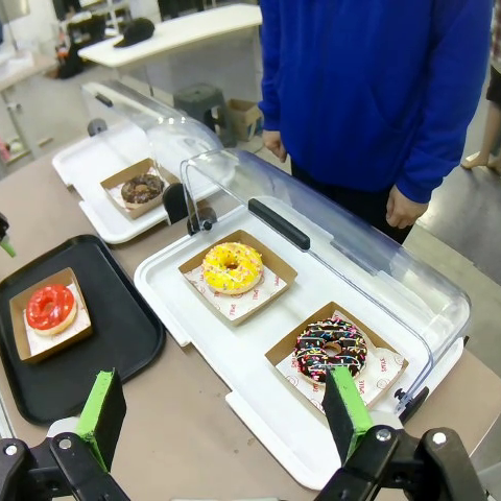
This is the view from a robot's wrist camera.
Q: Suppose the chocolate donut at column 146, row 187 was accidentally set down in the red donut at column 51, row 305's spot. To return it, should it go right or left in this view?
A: Right
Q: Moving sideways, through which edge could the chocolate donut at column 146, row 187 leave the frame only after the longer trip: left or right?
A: Right
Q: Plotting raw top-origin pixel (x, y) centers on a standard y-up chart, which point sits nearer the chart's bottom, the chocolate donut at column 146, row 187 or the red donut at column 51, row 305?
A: The chocolate donut
